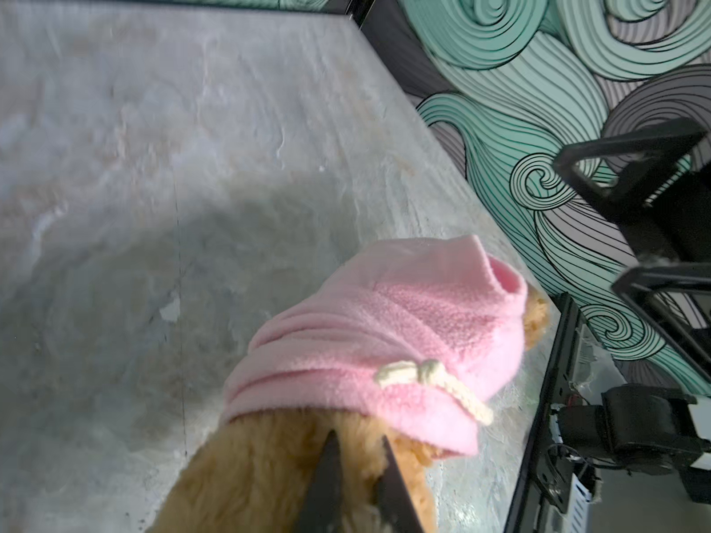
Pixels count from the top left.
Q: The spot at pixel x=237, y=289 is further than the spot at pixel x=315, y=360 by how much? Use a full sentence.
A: The extra depth of the spot at pixel x=237, y=289 over the spot at pixel x=315, y=360 is 18.4 cm.
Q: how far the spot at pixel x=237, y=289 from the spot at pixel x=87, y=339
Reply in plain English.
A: Straight-line distance, the spot at pixel x=237, y=289 to the spot at pixel x=87, y=339: 11.2 cm.
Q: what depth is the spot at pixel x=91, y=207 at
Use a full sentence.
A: The spot at pixel x=91, y=207 has a depth from the camera of 24.6 cm.
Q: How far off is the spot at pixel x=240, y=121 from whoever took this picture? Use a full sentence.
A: The spot at pixel x=240, y=121 appears at a camera distance of 36.4 cm.
